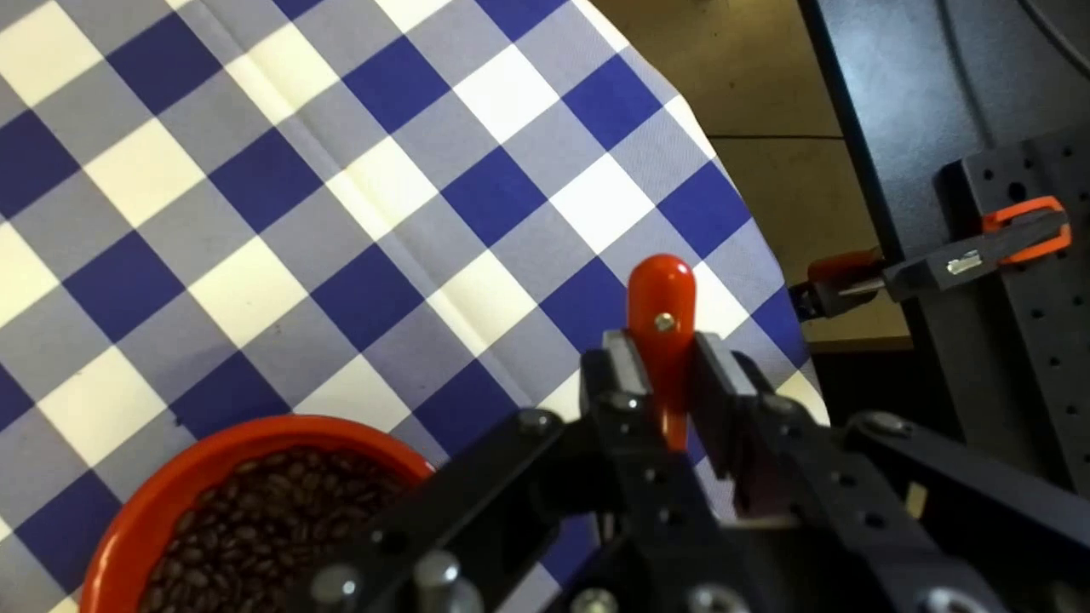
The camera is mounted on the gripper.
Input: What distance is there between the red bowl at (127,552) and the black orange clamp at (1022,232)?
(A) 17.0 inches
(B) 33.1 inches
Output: A
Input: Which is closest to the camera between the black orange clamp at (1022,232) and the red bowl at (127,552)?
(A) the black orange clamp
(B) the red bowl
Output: B
